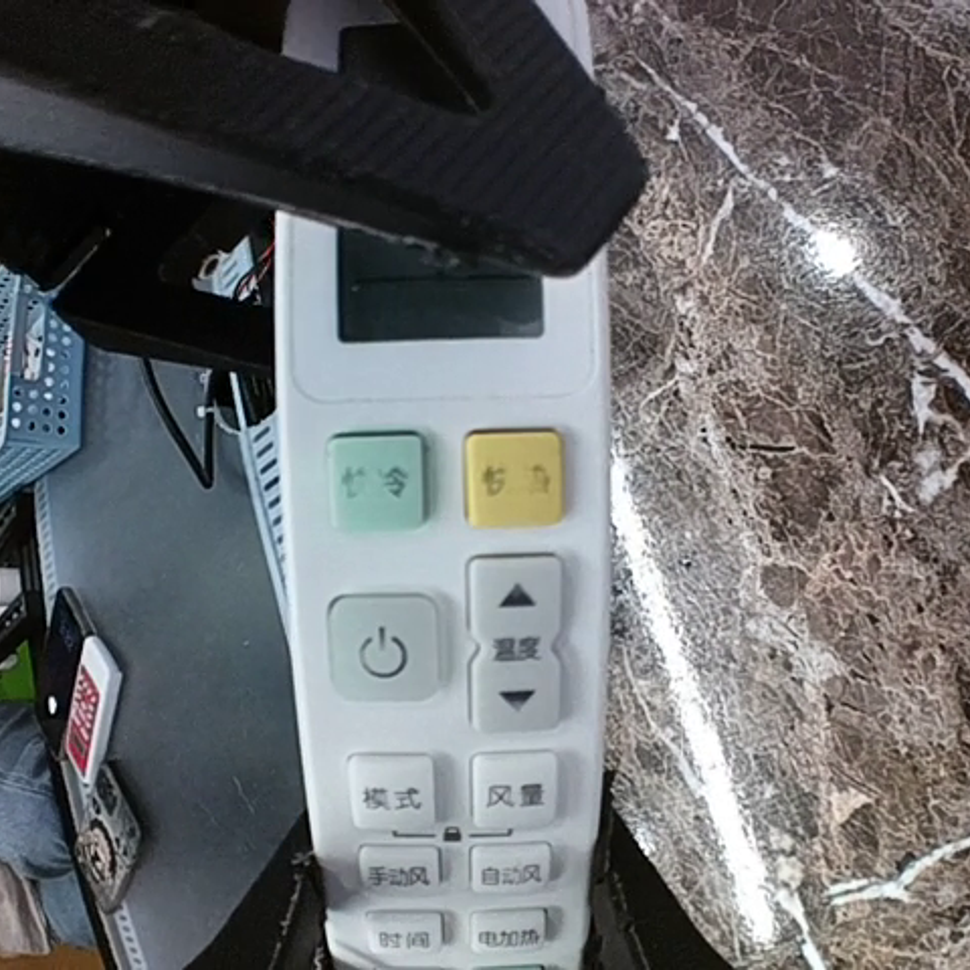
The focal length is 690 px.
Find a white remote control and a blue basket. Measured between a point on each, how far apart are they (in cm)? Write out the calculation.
White remote control: pixel (443, 393), depth ≈ 6.8 cm
Blue basket: pixel (39, 429), depth ≈ 53.7 cm
Difference in the image plane ≈ 36.8 cm
Depth difference = 53.7 - 6.8 = 46.9 cm
Straight-line distance = √(difference in the image plane² + depth difference²) = √(36.8² + 46.9²) = 59.6 cm
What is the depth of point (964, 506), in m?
0.189
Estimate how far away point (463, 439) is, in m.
0.069
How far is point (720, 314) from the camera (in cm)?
24.8
